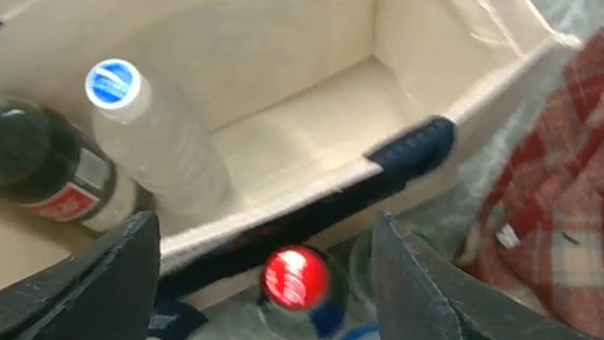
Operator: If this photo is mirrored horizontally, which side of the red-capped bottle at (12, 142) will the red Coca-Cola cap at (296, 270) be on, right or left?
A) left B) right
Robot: A) left
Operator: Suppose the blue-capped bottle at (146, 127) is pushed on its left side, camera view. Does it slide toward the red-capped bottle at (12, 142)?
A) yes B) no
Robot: B) no
